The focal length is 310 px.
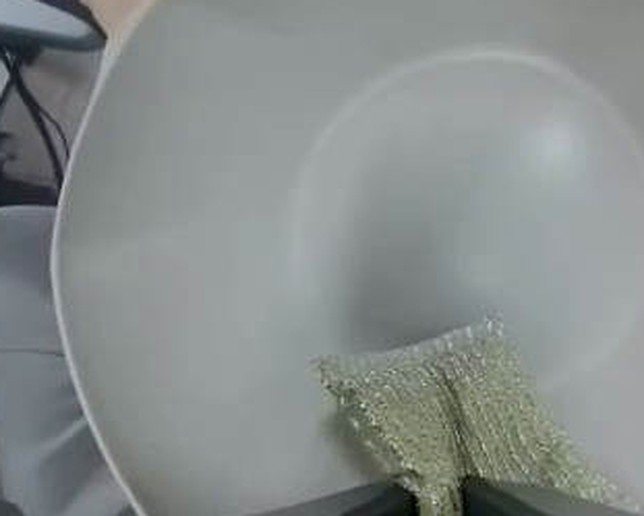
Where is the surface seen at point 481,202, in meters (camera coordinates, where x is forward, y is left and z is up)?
(0.129, -0.069, 0.028)

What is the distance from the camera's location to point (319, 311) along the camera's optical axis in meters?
0.15

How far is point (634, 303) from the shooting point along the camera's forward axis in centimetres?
8.8

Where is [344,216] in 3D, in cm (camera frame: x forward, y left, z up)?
(15.4, -1.0, 2.0)

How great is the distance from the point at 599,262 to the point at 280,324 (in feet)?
0.50

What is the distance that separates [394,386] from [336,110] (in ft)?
0.46

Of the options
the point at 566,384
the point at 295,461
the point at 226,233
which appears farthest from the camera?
the point at 226,233

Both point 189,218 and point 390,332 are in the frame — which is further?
point 189,218

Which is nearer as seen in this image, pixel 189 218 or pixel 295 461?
pixel 295 461

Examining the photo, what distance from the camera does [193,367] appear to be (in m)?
0.18

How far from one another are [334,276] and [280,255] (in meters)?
0.03

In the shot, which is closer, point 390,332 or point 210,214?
point 390,332

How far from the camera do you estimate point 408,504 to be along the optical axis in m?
0.07

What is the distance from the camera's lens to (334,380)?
10.9 cm

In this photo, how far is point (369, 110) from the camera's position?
0.16m

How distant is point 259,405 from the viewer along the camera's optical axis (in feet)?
0.50

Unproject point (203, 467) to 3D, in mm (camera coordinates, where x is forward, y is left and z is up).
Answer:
(158, 74, -110)

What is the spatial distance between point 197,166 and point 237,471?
0.17m

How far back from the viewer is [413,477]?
82 millimetres

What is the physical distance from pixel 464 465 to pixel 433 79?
0.18 meters

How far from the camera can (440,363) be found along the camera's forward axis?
0.10m

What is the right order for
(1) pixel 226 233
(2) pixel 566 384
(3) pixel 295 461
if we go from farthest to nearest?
(1) pixel 226 233 > (3) pixel 295 461 > (2) pixel 566 384

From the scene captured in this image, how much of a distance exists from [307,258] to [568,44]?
0.17 meters
